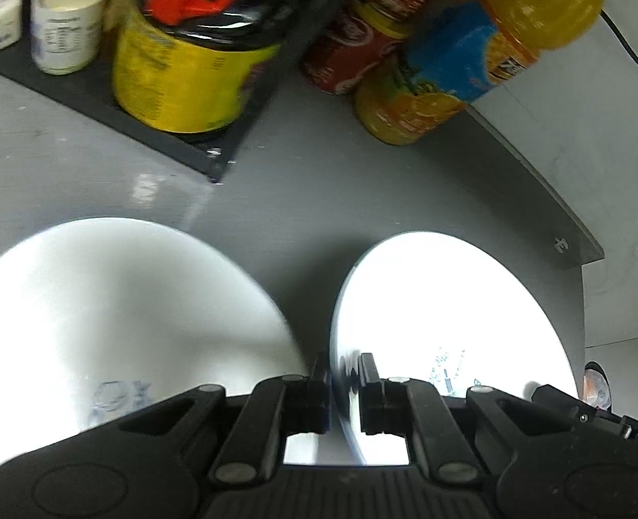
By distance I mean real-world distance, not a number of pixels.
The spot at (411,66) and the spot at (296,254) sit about 17 centimetres from each other.
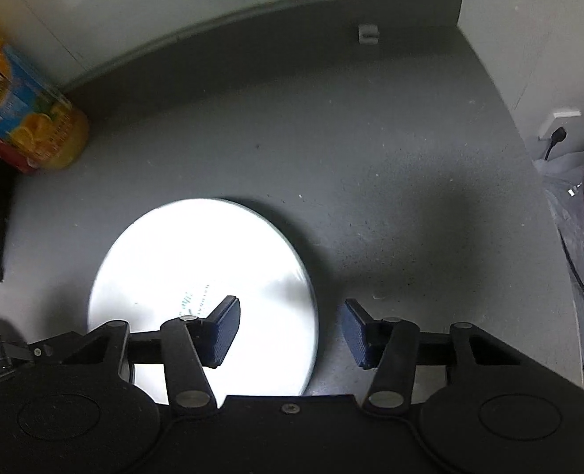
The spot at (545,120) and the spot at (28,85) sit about 75 centimetres from each other.
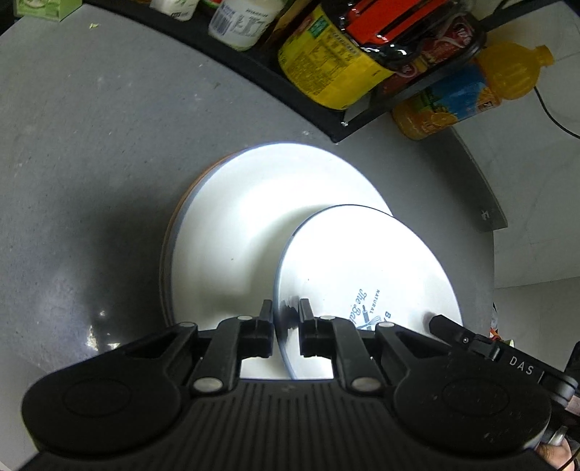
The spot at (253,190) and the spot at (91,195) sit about 11 centimetres from each other.
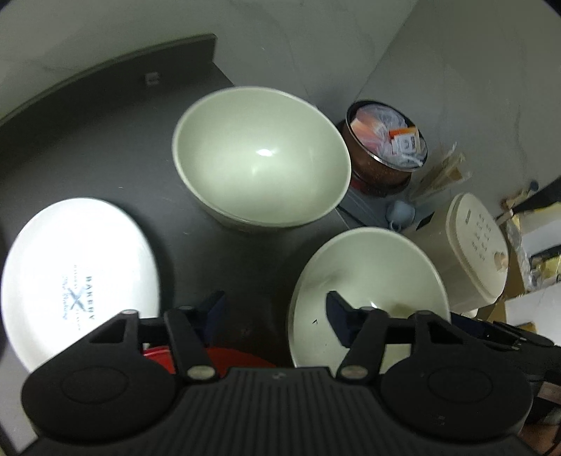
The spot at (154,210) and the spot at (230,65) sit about 31 centimetres from each other.
